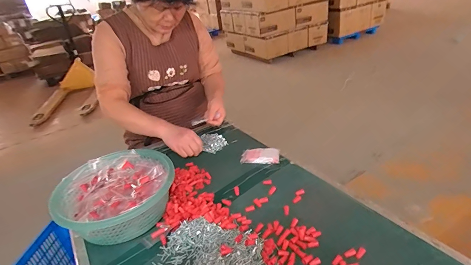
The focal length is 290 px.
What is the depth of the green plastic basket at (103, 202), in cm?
71.6
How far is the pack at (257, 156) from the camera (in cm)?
89.4
